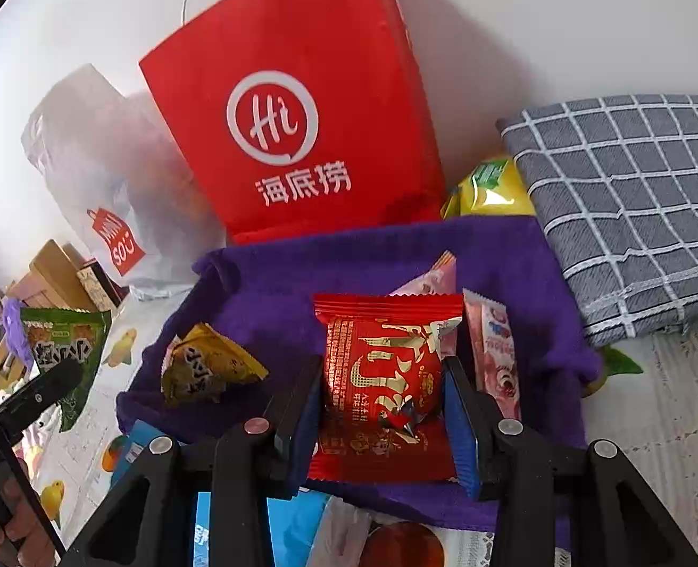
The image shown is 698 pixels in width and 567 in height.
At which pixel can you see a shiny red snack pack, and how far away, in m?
(385,387), 0.103 m

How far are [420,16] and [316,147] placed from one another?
0.564 feet

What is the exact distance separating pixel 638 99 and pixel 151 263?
1.891 feet

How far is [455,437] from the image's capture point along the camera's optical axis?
0.08 meters

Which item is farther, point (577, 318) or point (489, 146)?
point (489, 146)

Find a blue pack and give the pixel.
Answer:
[292,531]

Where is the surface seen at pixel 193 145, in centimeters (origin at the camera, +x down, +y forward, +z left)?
(-13.0, 27.0, 15.2)

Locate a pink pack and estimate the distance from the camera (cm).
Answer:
[494,350], 15.7 cm

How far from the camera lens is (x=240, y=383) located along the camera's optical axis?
0.23 metres

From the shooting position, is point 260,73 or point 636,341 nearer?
point 636,341

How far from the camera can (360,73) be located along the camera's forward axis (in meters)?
0.20

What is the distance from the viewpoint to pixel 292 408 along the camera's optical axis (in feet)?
0.29

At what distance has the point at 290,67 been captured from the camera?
0.663 feet

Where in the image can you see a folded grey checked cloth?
[654,206]

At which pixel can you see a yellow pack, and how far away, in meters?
[207, 371], 0.203 meters

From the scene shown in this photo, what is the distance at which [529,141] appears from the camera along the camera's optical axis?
0.24m

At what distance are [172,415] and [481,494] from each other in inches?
9.04

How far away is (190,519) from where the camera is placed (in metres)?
0.06

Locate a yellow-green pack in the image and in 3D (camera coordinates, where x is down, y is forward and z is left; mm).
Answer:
(489,190), at (-80, 254, -118)

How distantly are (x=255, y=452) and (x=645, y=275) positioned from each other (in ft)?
0.76

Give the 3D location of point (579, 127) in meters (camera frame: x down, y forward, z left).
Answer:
(-0.143, 0.218, -0.205)

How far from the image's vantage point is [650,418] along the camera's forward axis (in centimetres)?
11.5

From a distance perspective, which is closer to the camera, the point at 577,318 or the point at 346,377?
the point at 346,377
